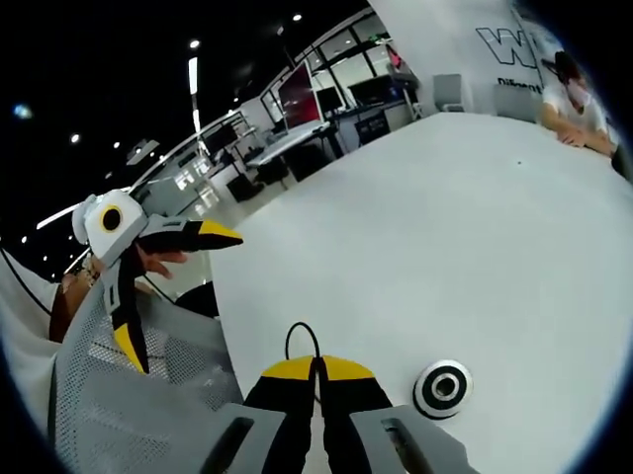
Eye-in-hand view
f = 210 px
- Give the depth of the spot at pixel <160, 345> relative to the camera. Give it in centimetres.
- It's about 16.9cm away.
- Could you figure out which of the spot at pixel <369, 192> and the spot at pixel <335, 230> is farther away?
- It's the spot at pixel <369, 192>.
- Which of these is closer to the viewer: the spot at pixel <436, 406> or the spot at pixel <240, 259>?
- Looks like the spot at pixel <436, 406>.
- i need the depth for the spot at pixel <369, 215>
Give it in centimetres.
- I'd say 30.6cm.
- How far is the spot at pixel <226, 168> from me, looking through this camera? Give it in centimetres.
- The spot at pixel <226, 168> sits about 326.4cm away.
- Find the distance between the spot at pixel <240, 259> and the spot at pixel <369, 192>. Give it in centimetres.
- Around 26.7cm, point to point.
